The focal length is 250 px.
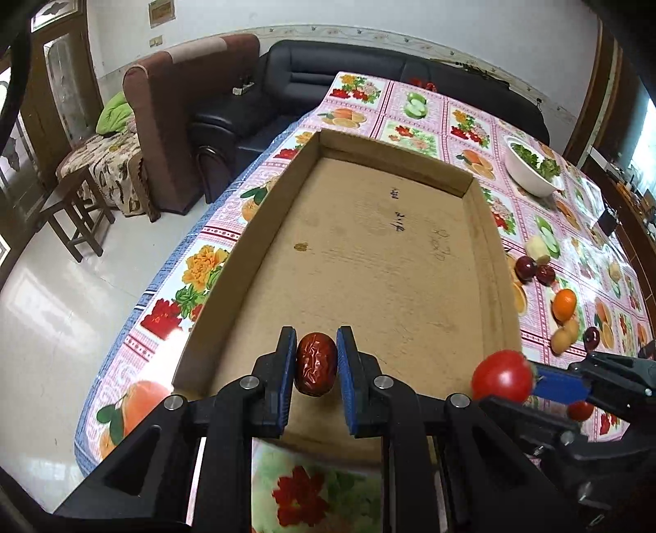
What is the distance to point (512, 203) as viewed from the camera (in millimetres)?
289

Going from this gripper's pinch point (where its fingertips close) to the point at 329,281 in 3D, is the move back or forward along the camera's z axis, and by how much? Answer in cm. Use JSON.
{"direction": "forward", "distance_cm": 6.1}

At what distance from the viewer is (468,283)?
0.659ft

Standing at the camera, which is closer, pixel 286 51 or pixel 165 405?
pixel 165 405

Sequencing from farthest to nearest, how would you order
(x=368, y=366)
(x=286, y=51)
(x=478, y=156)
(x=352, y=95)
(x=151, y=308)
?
(x=286, y=51)
(x=352, y=95)
(x=478, y=156)
(x=151, y=308)
(x=368, y=366)

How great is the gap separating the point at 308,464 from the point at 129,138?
196.3 cm

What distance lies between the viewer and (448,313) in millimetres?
181

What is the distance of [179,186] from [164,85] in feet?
1.88

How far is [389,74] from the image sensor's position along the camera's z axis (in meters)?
1.04

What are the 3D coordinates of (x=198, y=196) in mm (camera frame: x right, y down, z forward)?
(-703, -435, 1360)

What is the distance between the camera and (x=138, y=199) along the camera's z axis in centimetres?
120.1

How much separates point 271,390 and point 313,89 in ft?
4.98

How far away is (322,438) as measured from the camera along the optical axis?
0.418 feet

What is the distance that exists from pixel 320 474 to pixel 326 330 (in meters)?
0.10

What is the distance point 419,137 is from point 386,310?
0.34 metres

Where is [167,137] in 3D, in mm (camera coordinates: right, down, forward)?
(-709, -625, 935)

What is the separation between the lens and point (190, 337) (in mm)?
123

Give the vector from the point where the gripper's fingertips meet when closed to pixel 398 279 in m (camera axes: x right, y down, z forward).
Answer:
(0.067, -0.027, 0.066)

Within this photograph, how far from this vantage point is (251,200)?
0.24m

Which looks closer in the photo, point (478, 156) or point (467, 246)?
point (467, 246)

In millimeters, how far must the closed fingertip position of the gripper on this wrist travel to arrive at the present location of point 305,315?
44

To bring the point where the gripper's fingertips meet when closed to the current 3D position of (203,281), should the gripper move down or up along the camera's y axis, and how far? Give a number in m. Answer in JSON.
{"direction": "up", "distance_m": 0.025}

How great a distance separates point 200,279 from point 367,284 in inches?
5.16

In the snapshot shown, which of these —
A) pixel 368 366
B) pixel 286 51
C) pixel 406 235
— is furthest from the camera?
pixel 286 51

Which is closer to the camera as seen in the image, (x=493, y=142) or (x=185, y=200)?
(x=493, y=142)

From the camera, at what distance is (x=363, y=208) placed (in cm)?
24.3

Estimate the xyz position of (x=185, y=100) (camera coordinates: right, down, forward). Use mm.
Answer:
(-636, -819, 906)
